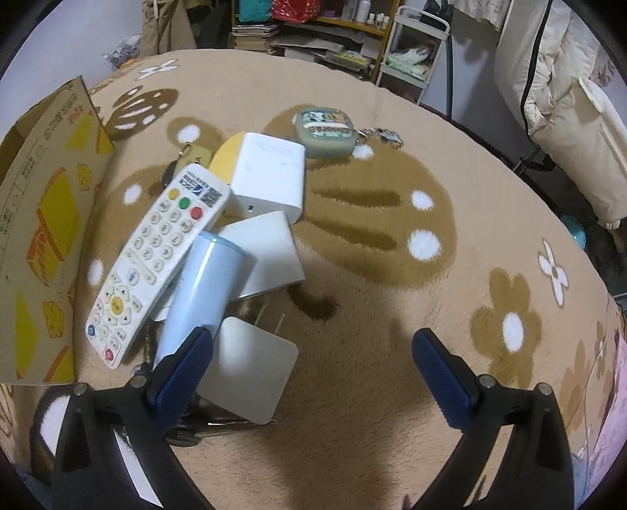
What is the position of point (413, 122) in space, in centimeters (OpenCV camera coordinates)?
(13.2, -18.1, 25.9)

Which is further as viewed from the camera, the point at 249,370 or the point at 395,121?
the point at 395,121

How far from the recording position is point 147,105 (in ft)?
0.70

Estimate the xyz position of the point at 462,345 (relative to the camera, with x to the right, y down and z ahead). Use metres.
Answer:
(0.113, 0.063, 0.149)

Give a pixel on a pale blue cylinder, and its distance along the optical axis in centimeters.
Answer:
(204, 290), 11.3 centimeters

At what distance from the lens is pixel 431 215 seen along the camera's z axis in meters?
0.19

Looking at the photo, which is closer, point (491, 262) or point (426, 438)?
point (426, 438)

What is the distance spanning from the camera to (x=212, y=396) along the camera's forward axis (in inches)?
4.19

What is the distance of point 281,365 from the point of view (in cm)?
11.8

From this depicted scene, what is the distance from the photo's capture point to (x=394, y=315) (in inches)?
6.07

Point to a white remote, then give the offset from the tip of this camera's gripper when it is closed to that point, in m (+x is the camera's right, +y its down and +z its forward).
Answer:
(157,259), offset (-0.091, -0.037, -0.009)

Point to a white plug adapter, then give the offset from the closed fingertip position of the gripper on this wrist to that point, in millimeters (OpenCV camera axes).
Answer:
[251, 373], offset (-33, 22, -15)

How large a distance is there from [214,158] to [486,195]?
291mm

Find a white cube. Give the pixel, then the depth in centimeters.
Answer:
(270, 177), 15.6 centimeters

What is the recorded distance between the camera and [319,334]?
0.481 ft

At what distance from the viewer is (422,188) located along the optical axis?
20.1 centimetres

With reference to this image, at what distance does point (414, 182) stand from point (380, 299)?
0.390 feet

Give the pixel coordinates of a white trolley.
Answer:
(415, 47)

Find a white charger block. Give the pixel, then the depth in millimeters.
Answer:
[267, 251], 147 millimeters

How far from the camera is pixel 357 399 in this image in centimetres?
13.1

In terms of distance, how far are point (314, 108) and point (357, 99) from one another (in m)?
0.11

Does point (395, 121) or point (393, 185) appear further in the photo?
point (395, 121)

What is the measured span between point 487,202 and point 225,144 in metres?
0.28
